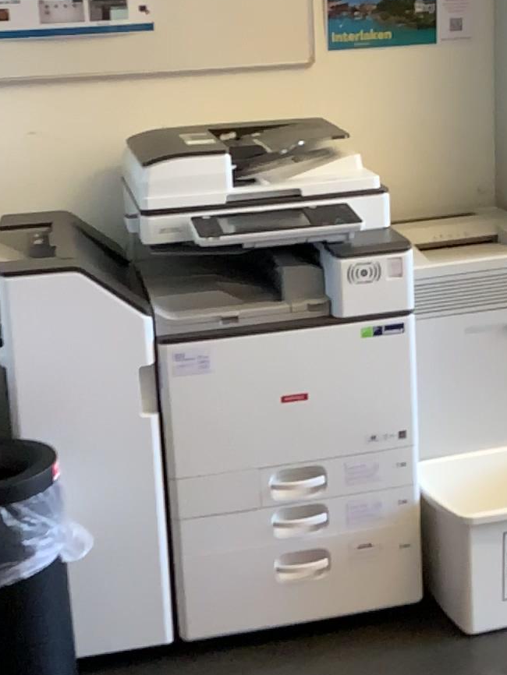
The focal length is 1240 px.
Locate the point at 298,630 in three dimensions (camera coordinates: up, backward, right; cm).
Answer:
(-69, -296, 11)

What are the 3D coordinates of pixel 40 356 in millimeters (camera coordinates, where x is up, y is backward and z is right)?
(-39, -2661, -450)

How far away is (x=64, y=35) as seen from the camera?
312cm

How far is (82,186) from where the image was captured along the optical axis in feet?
10.7

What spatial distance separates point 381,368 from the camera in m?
2.81

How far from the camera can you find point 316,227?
278 centimetres

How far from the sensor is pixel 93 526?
9.19 ft

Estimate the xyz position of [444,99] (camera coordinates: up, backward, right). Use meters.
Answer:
(0.66, -3.37, 0.53)

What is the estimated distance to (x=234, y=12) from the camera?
10.5 ft

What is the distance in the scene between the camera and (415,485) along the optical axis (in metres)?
2.92

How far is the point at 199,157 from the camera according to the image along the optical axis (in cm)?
287

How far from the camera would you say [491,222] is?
3363mm
